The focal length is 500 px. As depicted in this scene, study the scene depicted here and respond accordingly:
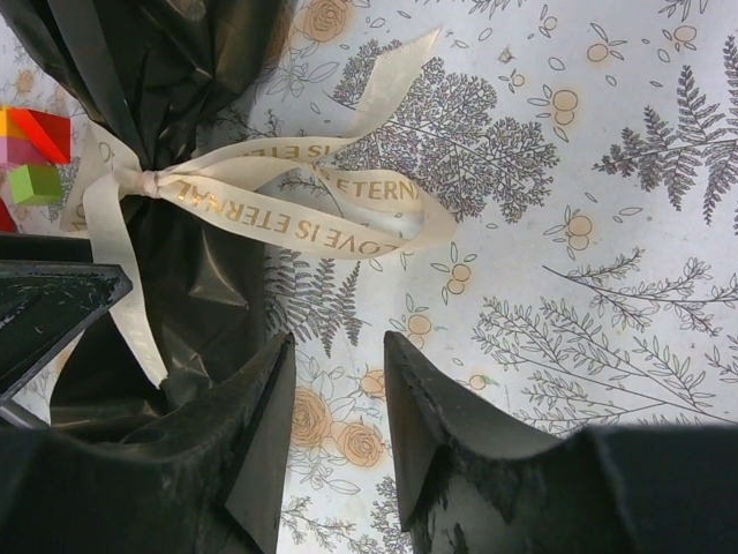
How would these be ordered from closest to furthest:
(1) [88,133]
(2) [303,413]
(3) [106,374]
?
(3) [106,374], (2) [303,413], (1) [88,133]

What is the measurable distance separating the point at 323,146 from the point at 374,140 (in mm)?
29

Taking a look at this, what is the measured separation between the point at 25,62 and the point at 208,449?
0.46 m

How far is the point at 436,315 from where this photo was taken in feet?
0.89

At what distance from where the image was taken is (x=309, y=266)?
299mm

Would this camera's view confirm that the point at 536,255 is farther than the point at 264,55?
No

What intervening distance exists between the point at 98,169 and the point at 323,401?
238 mm

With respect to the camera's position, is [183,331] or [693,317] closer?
[693,317]

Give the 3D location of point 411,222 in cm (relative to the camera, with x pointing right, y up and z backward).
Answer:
(2.2, 3.0, -27.4)

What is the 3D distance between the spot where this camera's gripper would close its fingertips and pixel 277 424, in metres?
0.05

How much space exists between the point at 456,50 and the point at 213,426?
0.787 ft

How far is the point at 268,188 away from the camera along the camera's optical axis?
301mm

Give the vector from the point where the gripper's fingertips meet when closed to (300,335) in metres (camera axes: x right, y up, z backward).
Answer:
(-0.033, -0.016, -0.157)

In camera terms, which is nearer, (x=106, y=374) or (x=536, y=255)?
(x=536, y=255)

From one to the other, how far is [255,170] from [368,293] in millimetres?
92

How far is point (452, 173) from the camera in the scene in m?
0.26

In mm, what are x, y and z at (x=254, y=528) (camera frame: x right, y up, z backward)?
(-19, -41, -80)

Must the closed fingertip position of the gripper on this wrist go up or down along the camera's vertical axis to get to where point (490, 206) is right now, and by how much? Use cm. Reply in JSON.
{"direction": "up", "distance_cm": 5.6}

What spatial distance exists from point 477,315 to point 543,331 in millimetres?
33

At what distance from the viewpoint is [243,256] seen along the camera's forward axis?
0.27 m

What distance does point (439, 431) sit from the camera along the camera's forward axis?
0.257ft

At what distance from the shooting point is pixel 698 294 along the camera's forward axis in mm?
227

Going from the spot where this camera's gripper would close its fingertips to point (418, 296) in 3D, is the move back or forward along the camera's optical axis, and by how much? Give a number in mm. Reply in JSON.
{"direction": "forward", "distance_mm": 127}

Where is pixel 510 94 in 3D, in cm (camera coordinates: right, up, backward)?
(7.0, 9.0, -25.1)

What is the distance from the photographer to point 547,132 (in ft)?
0.81

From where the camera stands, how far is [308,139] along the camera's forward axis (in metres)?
0.26

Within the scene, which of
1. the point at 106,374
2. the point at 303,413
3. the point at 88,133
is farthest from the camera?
the point at 88,133
